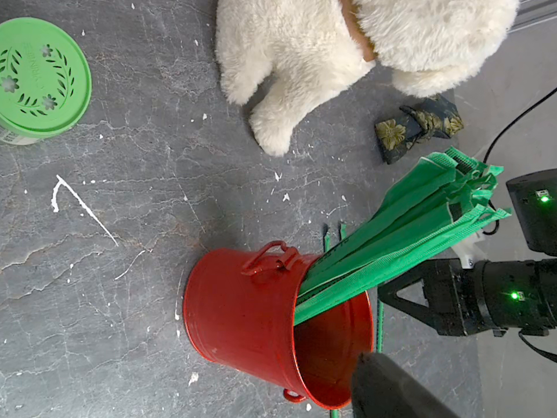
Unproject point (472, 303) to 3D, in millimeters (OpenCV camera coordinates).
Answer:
(171, 79, 443)

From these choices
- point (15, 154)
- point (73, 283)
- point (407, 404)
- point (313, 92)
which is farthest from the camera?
point (313, 92)

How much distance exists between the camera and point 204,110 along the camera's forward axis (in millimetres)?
359

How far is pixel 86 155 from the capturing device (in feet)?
0.868

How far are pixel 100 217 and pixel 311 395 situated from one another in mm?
179

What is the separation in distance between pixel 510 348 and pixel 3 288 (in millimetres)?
858

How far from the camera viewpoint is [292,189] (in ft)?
1.489

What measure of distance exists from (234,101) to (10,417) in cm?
30.0

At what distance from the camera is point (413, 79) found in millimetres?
356

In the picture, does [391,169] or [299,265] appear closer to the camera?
[299,265]

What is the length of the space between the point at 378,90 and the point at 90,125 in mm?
464

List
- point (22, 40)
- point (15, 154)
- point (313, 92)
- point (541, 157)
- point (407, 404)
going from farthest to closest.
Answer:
point (541, 157) > point (313, 92) > point (15, 154) > point (22, 40) > point (407, 404)

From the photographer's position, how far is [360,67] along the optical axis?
1.186ft

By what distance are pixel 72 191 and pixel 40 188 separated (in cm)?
2.3

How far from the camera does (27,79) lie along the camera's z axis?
0.624 ft

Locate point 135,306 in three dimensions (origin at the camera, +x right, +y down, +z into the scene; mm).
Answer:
(-111, 71, 294)

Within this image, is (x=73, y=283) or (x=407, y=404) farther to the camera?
(x=73, y=283)

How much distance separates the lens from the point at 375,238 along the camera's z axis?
9.44 inches

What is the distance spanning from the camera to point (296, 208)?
1.496ft

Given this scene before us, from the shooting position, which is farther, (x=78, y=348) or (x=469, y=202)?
(x=78, y=348)

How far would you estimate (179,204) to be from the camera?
332mm

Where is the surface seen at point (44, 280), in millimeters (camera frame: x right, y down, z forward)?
(-158, 47, 240)

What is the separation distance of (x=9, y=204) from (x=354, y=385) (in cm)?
22.5
